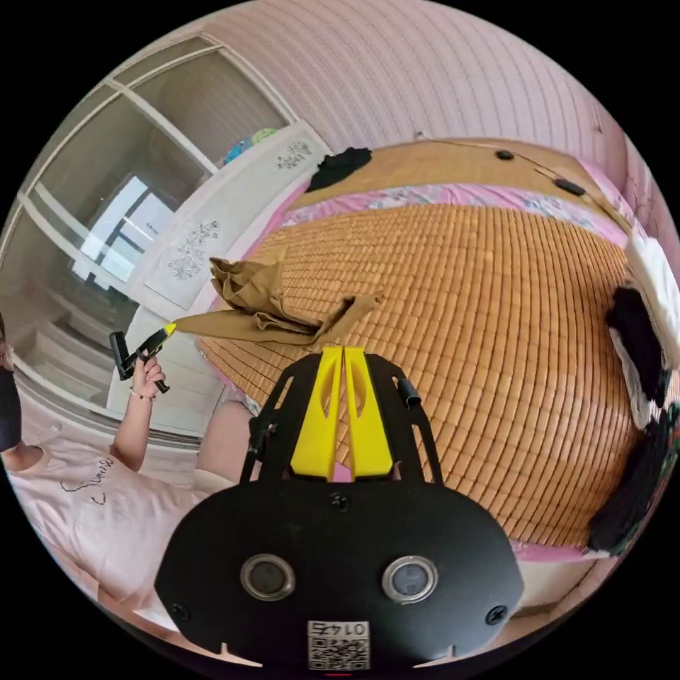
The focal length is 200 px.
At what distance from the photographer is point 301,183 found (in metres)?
1.171

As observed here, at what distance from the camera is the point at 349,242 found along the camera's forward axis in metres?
0.673

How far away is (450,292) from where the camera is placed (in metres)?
0.420

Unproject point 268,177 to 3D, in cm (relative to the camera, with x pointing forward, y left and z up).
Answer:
(102.4, 50.8, 118.8)

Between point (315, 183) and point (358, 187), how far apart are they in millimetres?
447

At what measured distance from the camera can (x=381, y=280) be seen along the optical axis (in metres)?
0.535

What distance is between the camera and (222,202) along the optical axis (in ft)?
3.096

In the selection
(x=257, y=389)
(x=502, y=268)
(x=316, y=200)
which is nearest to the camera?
(x=502, y=268)

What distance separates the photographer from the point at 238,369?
2.197 ft

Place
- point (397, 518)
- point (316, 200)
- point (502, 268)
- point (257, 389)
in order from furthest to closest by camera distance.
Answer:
point (316, 200)
point (257, 389)
point (502, 268)
point (397, 518)

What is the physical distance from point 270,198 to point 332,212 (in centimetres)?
66.8

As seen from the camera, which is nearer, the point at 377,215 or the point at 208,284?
the point at 377,215

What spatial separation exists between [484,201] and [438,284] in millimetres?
424

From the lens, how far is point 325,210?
2.891ft

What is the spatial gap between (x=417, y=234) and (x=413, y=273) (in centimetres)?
17.1

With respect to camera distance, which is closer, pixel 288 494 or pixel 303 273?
pixel 288 494

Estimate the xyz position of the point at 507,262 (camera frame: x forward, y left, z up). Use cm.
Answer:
(37.0, -42.4, 21.8)

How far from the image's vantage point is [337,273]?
2.087 ft

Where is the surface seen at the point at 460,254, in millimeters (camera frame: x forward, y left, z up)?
(442, -322, 251)

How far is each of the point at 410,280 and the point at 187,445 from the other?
1.669m

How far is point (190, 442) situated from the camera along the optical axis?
113.3 cm

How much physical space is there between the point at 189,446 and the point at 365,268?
158.9 cm

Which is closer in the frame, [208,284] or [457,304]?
[457,304]
